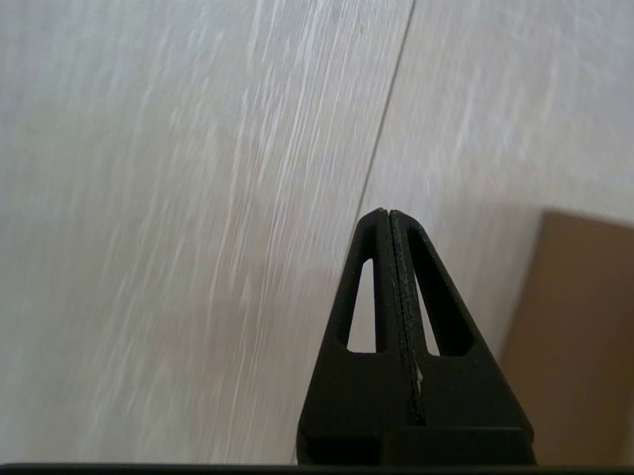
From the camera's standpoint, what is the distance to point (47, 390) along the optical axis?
189mm

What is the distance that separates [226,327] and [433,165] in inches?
4.96

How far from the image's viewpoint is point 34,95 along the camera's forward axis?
16.7 cm

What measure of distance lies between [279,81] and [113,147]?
0.235 feet

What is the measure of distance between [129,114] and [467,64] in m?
0.15

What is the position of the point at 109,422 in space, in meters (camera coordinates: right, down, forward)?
(-0.093, 0.083, 0.199)

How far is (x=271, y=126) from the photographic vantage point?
0.619 ft

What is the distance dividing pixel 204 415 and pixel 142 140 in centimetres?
12.9

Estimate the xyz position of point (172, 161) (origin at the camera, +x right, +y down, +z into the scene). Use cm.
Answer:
(-5.9, -3.1, 18.2)

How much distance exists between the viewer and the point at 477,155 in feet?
0.70

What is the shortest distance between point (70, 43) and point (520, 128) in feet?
0.67

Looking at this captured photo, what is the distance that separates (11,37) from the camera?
0.533 ft

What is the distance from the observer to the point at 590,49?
217mm

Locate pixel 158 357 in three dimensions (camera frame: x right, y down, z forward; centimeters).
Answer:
(-7.1, 5.4, 19.8)

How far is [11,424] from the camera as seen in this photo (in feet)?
0.62

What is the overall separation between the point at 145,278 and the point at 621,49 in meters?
0.27

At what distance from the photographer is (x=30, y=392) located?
0.19 m

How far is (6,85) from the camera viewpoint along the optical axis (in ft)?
0.54
